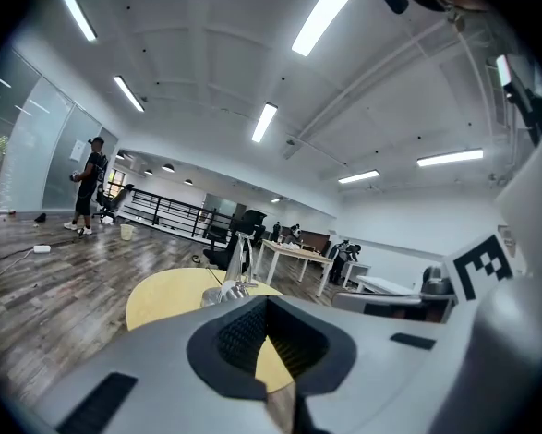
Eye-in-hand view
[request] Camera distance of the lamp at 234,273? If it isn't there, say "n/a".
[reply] 0.38 m
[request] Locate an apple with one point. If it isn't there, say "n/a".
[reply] n/a
